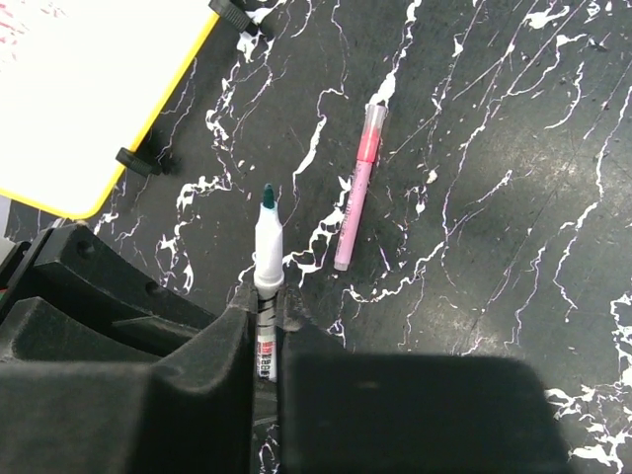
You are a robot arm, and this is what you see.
Advising a photographer using on-camera flash on two matching objects: which risks being underexposed, the pink pen at pixel [374, 111] or the white pen at pixel [267, 229]? Answer in JSON.
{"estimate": "the pink pen"}
If the camera fired its flash, would the white pen at pixel [267, 229] catch less of that light than the pink pen at pixel [374, 111]? Answer in JSON.
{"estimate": "no"}
If the arm adds an item to the left end of the row formed by the pink pen at pixel [374, 111] and the white pen at pixel [267, 229], which one does it go next to, the pink pen at pixel [374, 111] or the white pen at pixel [267, 229]? Answer in JSON.
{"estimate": "the white pen"}
Suppose the image is rotated so its right edge becomes the top edge. Would the pink pen at pixel [374, 111] be above or below the white pen at pixel [267, 229]? Answer in JSON.
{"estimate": "above"}
